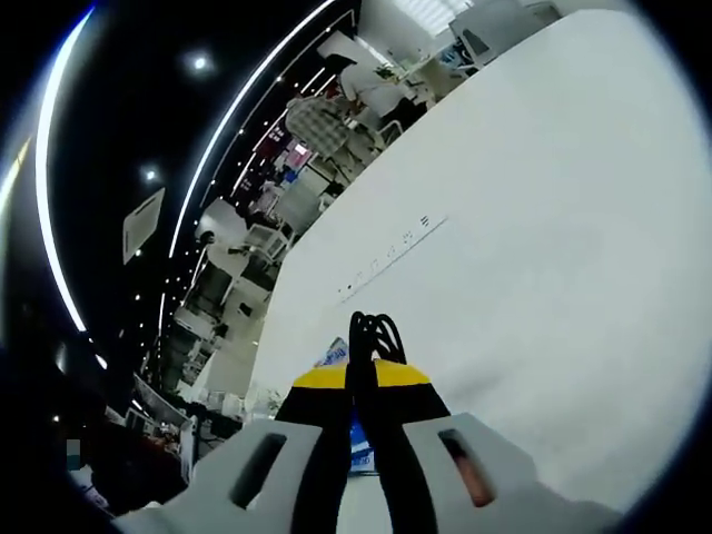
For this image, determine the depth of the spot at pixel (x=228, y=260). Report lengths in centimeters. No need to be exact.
322
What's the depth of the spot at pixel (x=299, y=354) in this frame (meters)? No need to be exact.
0.49
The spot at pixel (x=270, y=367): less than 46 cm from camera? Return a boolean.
false
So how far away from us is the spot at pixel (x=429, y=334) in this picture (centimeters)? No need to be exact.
27
